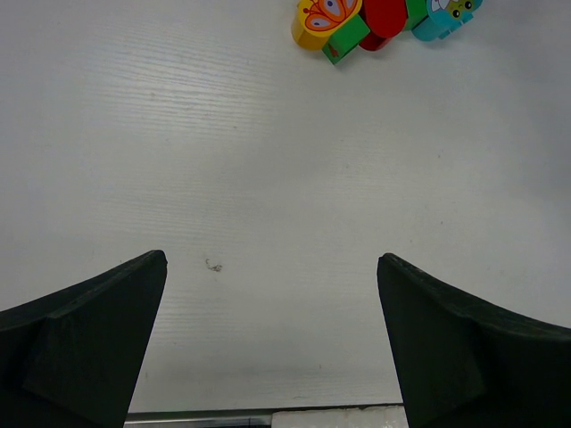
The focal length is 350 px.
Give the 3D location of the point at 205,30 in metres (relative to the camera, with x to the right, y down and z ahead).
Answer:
(-0.068, -0.168, 0.308)

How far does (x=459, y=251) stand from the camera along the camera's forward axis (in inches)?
14.36

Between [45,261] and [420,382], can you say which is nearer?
[420,382]

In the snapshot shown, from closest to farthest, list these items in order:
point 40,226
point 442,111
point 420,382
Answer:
point 420,382 < point 40,226 < point 442,111

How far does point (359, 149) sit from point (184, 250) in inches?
7.51

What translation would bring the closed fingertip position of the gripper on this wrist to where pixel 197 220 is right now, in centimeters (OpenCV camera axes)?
(-7.1, -1.6, 16.6)

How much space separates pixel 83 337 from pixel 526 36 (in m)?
0.472

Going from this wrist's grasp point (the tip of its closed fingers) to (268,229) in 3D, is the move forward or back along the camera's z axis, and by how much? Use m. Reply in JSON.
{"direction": "forward", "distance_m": 0.178}

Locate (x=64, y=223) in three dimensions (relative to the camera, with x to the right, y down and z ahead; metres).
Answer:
(-0.186, 0.003, 0.296)

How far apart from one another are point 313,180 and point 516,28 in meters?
0.272

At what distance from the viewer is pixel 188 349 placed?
0.321m

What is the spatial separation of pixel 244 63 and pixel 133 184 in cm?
14.6

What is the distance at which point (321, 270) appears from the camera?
1.112ft

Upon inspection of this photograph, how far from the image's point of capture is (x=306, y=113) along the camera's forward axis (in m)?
0.328

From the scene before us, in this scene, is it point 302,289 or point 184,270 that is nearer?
point 184,270

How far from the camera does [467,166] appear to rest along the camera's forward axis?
36.1cm

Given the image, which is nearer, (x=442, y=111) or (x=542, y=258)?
(x=442, y=111)

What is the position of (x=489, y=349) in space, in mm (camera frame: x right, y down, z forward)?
(42, 26, 69)

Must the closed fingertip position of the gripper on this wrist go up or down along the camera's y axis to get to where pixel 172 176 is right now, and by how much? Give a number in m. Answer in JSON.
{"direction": "up", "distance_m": 0.055}

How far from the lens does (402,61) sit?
342 mm

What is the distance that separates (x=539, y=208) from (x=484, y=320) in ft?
1.268

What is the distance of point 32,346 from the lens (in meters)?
0.071

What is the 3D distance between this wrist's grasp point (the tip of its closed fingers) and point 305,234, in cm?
18.7

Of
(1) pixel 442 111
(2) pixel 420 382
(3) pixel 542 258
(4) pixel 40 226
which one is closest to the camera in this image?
(2) pixel 420 382

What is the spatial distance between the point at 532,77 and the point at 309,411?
1.379ft

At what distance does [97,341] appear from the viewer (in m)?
0.096

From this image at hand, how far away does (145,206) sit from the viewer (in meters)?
0.307
